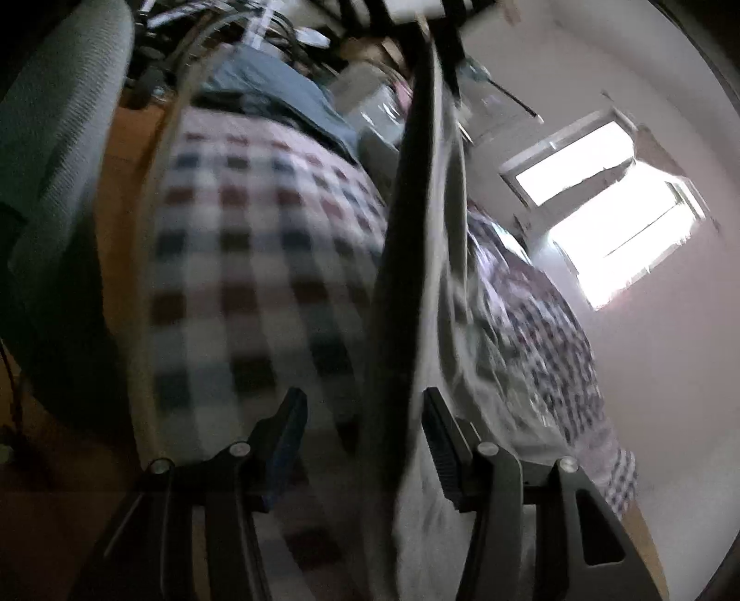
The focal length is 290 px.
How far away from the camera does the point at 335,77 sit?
1.070 meters

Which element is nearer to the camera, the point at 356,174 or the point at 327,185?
the point at 327,185

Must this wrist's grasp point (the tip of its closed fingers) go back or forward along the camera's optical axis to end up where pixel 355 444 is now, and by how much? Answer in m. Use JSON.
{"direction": "forward", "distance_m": 0.022}

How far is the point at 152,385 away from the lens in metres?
0.109

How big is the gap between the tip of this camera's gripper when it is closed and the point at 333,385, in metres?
0.039

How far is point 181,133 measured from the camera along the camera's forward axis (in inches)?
7.51

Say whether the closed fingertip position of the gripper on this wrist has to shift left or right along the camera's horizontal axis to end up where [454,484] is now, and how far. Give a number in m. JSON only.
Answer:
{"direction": "right", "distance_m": 0.025}

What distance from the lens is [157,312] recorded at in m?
0.127

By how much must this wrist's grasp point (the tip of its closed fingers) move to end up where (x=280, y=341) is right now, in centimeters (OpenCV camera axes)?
(-5.0, -2.5, 2.8)

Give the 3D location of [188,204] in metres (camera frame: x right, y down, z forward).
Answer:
(-0.130, -0.086, 0.167)

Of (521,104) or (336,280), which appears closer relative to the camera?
(336,280)

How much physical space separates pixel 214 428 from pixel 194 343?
0.046 metres

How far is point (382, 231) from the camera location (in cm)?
32.2

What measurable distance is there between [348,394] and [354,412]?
0.011 metres

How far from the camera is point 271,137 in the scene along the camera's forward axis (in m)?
0.256

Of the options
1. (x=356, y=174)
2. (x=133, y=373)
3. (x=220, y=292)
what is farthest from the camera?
(x=356, y=174)

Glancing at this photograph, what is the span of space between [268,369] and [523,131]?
200.4 centimetres

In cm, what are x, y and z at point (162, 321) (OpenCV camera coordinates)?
(-11.1, 0.0, 12.7)

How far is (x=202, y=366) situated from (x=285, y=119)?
1.047 feet

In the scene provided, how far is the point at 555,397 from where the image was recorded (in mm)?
751

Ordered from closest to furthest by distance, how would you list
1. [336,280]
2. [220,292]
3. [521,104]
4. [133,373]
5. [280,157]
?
1. [133,373]
2. [220,292]
3. [336,280]
4. [280,157]
5. [521,104]

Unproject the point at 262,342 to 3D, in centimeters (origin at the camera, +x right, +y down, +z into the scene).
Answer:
(-5.7, 1.2, 15.1)

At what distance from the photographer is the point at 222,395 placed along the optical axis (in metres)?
0.127

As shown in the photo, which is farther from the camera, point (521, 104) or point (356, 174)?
point (521, 104)

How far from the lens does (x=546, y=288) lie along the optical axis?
94.5 cm

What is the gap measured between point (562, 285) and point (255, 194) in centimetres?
152.0

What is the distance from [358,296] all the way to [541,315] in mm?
891
